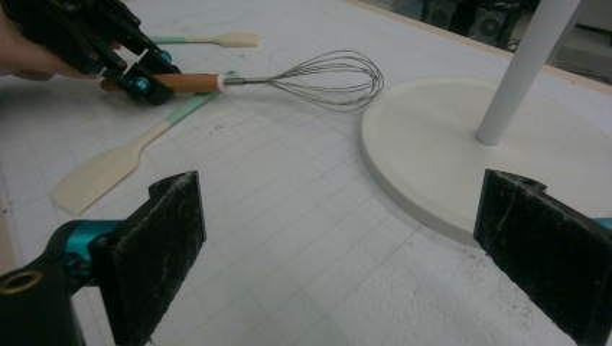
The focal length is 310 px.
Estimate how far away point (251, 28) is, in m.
0.45
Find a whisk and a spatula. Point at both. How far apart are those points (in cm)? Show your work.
Whisk: at (337, 80), depth ≈ 34.8 cm
Spatula: at (100, 172), depth ≈ 24.1 cm
Gap in the image plane ≈ 21.9 cm
Depth gap = 34.8 − 24.1 = 10.7 cm
Straight-line distance = √(gap in the image plane² + depth gap²) = √(21.9² + 10.7²) = 24.4 cm
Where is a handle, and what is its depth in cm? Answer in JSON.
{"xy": [181, 82], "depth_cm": 29.7}
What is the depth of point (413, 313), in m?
0.17
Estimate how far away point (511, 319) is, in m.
0.17
